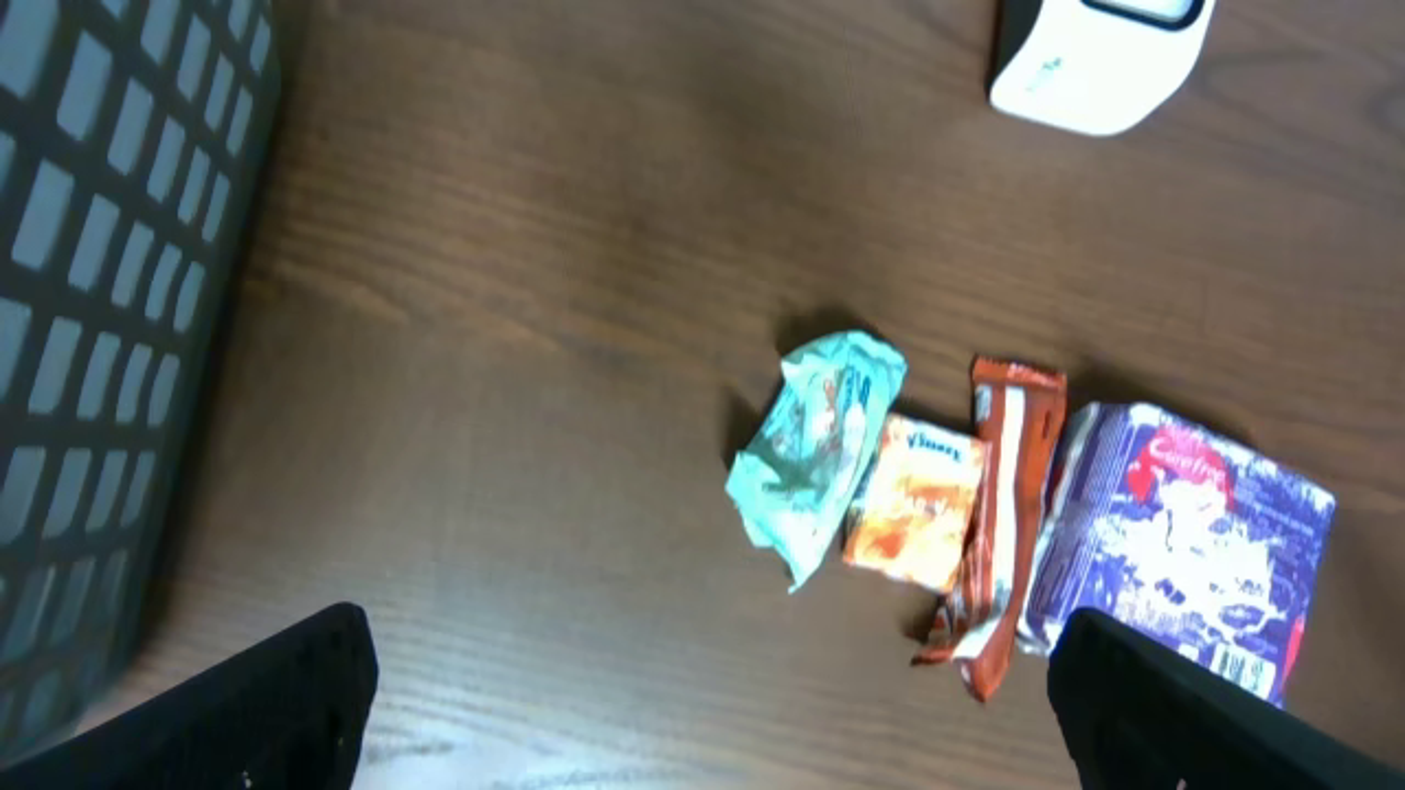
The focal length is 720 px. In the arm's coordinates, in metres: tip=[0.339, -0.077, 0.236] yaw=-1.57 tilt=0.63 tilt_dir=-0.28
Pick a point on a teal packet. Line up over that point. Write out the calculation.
Teal packet: at (797, 470)
Going straight down, the gripper lands at: (600, 544)
Error right in the picture ≈ 0.083 m
Error up in the picture ≈ 0.035 m
Picture right, in the arm's axes = (cos(yaw), sin(yaw)) = (cos(-1.57), sin(-1.57)) = (0.001, -1.000)
Picture up, in the arm's axes = (-sin(yaw), cos(yaw)) = (1.000, 0.001)
Move = error right × picture right + error up × picture up = 0.083 × (0.001, -1.000) + 0.035 × (1.000, 0.001) = (0.035, -0.083) m
Target = tip + move = (0.339, -0.077) + (0.035, -0.083) = (0.374, -0.160) m
Distance to move = √(0.035² + (-0.083)²) = 0.090 m
Lined up already (within 0.02 m)? 0.090 ≥ 0.02, so no
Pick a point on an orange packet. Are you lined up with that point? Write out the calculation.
Orange packet: at (1021, 393)
Going straight down, the gripper lands at: (600, 544)
Error right in the picture ≈ 0.205 m
Error up in the picture ≈ 0.076 m
Picture right, in the arm's axes = (cos(yaw), sin(yaw)) = (cos(-1.57), sin(-1.57)) = (0.001, -1.000)
Picture up, in the arm's axes = (-sin(yaw), cos(yaw)) = (1.000, 0.001)
Move = error right × picture right + error up × picture up = 0.205 × (0.001, -1.000) + 0.076 × (1.000, 0.001) = (0.076, -0.205) m
Target = tip + move = (0.339, -0.077) + (0.076, -0.205) = (0.415, -0.282) m
Distance to move = √(0.076² + (-0.205)²) = 0.219 m
Lined up (within 0.02 m)? 0.219 ≥ 0.02, so no
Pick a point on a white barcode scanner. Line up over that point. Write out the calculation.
White barcode scanner: at (1094, 55)
Going straight down, the gripper lands at: (600, 544)
Error right in the picture ≈ 0.226 m
Error up in the picture ≈ 0.237 m
Picture right, in the arm's axes = (cos(yaw), sin(yaw)) = (cos(-1.57), sin(-1.57)) = (0.001, -1.000)
Picture up, in the arm's axes = (-sin(yaw), cos(yaw)) = (1.000, 0.001)
Move = error right × picture right + error up × picture up = 0.226 × (0.001, -1.000) + 0.237 × (1.000, 0.001) = (0.237, -0.226) m
Target = tip + move = (0.339, -0.077) + (0.237, -0.226) = (0.576, -0.303) m
Distance to move = √(0.237² + (-0.226)²) = 0.327 m
Lined up already (within 0.02 m)? 0.327 ≥ 0.02, so no
